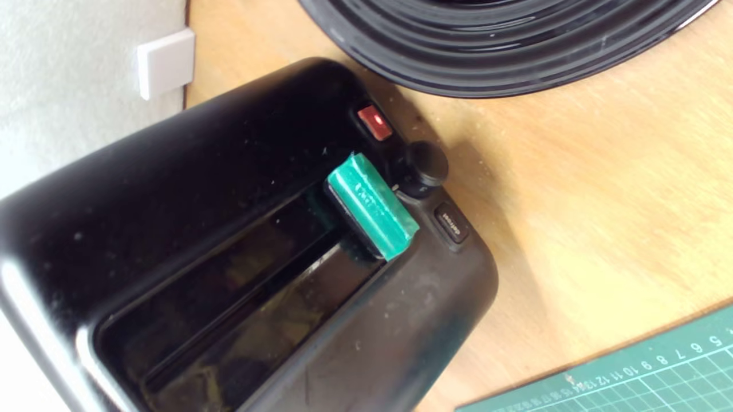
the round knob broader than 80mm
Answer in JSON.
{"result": false}
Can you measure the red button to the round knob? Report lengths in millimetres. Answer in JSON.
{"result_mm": 47}
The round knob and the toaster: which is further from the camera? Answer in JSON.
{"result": "round knob"}
